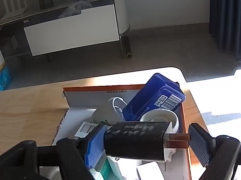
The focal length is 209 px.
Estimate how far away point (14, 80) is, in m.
1.332
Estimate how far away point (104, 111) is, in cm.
31.6
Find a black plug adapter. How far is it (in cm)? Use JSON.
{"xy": [137, 142], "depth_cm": 11.7}
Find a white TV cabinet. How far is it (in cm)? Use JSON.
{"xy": [73, 31], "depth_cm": 116.4}
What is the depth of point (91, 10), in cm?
111.2
